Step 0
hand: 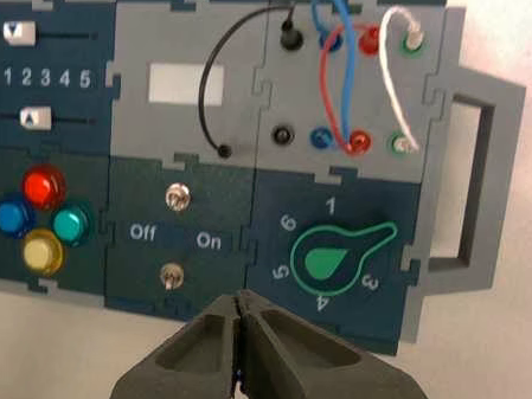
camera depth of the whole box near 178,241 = 33.3 cm
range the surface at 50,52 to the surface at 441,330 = 35.2 cm
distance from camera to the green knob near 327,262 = 29.9 cm
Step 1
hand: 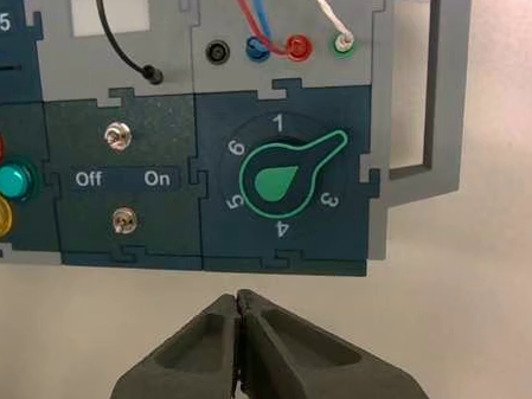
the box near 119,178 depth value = 31.0 cm
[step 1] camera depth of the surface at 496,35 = 34.7 cm
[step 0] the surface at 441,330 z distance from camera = 40.0 cm
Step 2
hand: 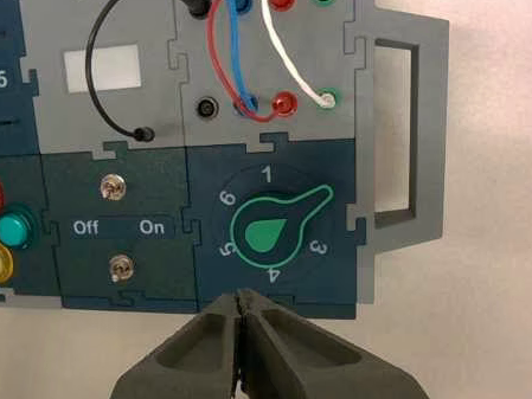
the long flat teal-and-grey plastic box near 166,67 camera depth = 29.5 cm
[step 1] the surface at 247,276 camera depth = 40.1 cm
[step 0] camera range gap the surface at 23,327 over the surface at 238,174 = 13.3 cm
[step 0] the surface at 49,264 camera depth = 34.1 cm
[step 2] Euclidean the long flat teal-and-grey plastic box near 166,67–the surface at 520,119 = 23.7 cm
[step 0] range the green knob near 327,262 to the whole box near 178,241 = 10.0 cm
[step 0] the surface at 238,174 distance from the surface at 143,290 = 10.5 cm
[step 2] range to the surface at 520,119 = 35.7 cm
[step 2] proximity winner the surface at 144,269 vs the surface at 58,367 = The surface at 144,269
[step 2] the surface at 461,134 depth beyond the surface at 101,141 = 5.3 cm
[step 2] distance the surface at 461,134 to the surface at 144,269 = 23.4 cm
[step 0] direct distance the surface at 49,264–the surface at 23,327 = 15.8 cm
